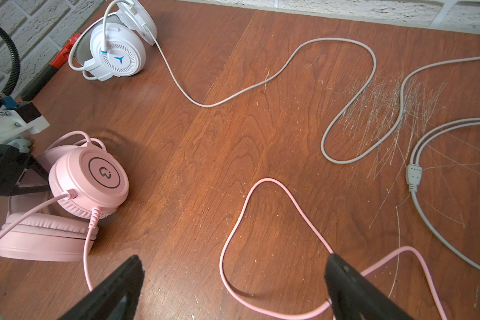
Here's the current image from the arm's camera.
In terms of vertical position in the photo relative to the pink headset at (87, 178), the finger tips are further down.
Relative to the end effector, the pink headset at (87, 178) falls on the left.
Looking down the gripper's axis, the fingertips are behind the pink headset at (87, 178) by 14.7 cm.
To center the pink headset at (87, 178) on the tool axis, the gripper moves 18.8 cm left and 4.4 cm down.
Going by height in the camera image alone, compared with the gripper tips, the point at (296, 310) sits lower.
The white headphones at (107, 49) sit 43.7 cm from the gripper's fingertips.
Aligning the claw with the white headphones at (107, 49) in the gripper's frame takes 23.8 cm left and 10.4 cm up.
